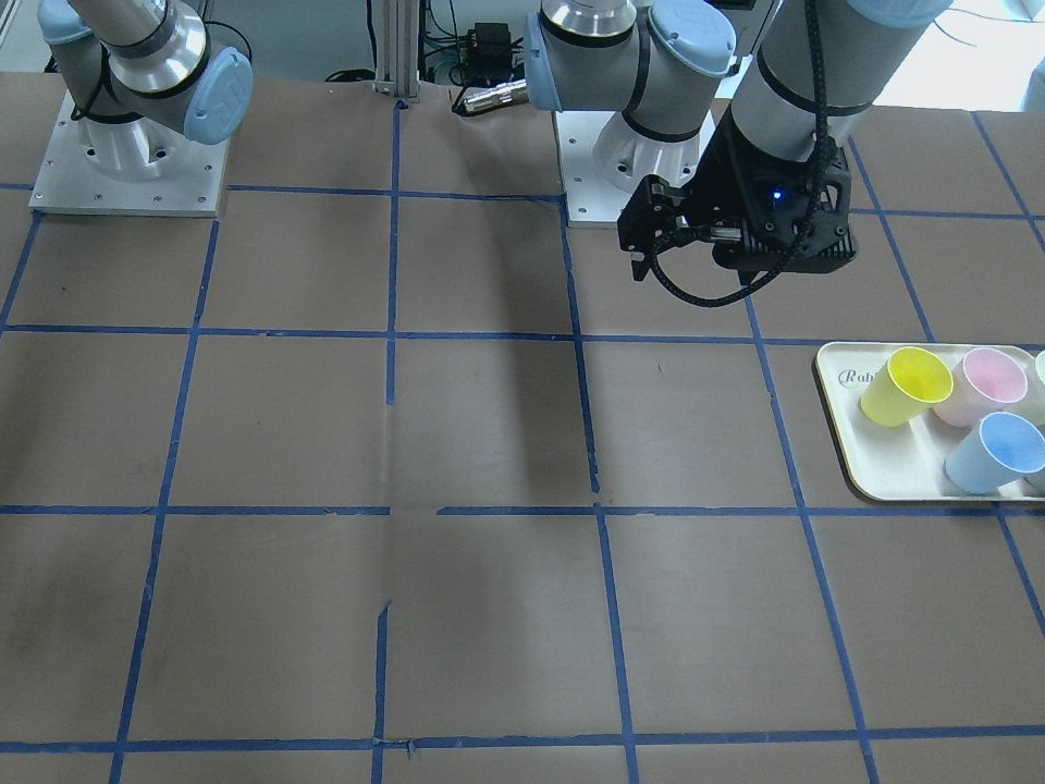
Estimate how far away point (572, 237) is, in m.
1.067
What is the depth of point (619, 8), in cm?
88.6
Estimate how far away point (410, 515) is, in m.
0.850
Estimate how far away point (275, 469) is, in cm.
87.0
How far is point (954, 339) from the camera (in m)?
1.005
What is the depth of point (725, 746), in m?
0.747
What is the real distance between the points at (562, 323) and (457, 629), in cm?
41.5
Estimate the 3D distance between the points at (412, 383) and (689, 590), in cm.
39.8
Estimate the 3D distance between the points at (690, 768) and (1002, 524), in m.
0.478
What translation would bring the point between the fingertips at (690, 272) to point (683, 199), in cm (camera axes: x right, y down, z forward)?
-3.4, -3.8, -9.1
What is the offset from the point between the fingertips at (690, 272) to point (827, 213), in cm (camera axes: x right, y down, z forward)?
7.1, -2.8, -8.9
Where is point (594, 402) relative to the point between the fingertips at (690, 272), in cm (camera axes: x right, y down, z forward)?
-2.4, 11.1, 29.6
